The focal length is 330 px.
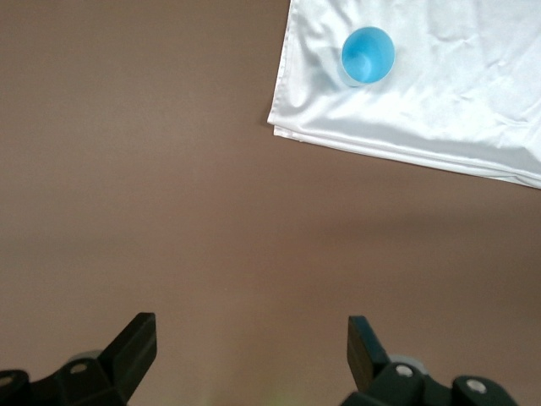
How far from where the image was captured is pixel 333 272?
60.5cm

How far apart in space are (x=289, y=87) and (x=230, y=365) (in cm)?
53.4

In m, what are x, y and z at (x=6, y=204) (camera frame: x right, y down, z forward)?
(-0.483, -0.004, 0.588)

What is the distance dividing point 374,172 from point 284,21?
290 millimetres

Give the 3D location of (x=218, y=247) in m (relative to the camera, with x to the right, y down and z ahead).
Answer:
(-0.100, 0.074, 0.599)

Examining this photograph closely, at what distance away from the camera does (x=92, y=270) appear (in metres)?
0.611

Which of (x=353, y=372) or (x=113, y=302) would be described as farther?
(x=113, y=302)

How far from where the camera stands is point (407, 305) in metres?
0.616

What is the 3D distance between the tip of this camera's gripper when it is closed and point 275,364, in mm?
540

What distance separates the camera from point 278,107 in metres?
0.537

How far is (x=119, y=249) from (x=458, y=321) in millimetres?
653

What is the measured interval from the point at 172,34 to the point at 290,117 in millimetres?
235

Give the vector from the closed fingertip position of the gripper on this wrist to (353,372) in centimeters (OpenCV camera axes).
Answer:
(4.5, 0.8, -2.6)

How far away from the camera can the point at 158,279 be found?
0.613 meters

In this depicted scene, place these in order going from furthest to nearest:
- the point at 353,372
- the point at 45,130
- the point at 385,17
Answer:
the point at 45,130
the point at 385,17
the point at 353,372

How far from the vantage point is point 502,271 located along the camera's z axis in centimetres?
60.1

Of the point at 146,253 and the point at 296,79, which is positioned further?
the point at 146,253

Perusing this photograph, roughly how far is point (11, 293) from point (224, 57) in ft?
1.950

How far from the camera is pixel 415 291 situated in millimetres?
610

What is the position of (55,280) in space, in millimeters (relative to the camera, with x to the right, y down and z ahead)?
(-413, 140, 616)

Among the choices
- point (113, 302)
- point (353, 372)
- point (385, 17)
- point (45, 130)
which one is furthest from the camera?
point (113, 302)

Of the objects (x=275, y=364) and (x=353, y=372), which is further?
(x=275, y=364)

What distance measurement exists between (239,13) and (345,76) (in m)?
0.198

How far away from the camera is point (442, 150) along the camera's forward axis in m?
0.551

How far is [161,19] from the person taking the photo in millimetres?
527

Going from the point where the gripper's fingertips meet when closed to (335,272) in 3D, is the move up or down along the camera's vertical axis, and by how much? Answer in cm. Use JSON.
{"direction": "down", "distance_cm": 6.0}

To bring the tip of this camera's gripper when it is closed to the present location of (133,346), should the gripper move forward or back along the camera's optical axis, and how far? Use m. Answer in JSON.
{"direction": "back", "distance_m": 0.038}
